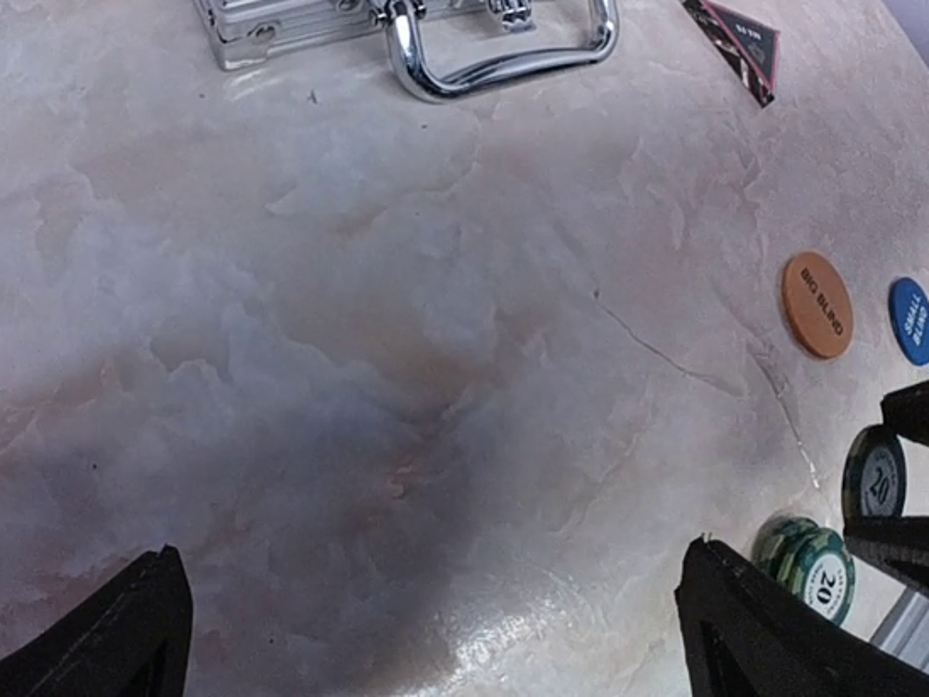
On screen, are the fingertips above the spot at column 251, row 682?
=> Yes.
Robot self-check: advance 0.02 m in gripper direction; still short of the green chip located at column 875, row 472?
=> Yes.
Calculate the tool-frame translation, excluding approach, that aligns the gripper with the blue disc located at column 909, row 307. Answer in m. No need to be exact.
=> Right: 0.26 m, down: 0.03 m.
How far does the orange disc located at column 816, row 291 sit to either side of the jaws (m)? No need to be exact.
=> Right: 0.17 m.
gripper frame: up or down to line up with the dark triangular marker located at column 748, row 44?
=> Up.
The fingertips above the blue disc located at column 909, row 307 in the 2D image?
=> No.
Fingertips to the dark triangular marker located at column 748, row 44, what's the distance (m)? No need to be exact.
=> 0.29 m.
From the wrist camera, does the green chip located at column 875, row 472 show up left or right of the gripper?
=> Right.
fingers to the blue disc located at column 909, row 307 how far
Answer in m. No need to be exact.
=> 0.30 m.
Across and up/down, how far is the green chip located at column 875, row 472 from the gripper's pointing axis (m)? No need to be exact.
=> Right: 0.13 m, down: 0.02 m.
